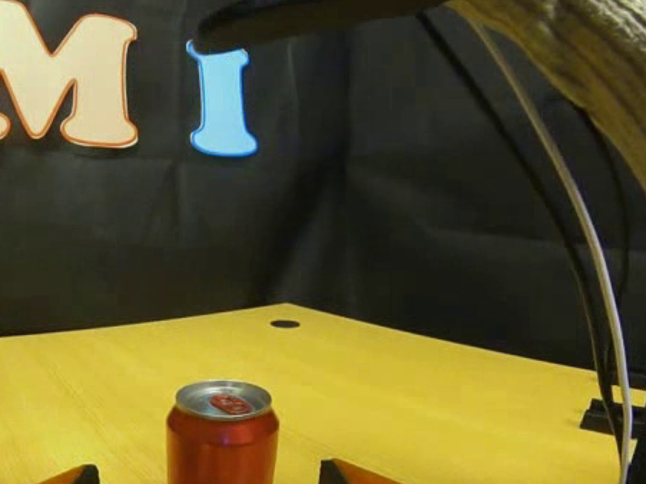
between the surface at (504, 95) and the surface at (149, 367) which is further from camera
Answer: When the surface at (504, 95) and the surface at (149, 367) are compared by camera distance, the farther is the surface at (504, 95).
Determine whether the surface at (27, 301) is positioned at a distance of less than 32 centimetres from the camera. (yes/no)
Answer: No.
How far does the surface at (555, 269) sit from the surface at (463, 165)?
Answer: Straight-line distance, the surface at (463, 165) to the surface at (555, 269): 31.7 centimetres.
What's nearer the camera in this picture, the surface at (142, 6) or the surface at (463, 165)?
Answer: Of the two, the surface at (142, 6) and the surface at (463, 165), the one nearest the camera is the surface at (142, 6).
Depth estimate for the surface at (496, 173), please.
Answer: The range from the camera to the surface at (496, 173) is 93.9 centimetres.
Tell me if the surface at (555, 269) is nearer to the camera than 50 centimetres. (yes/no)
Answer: No.
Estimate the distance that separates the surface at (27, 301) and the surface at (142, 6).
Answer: The surface at (142, 6) lies at a distance from the surface at (27, 301) of about 63.9 centimetres.
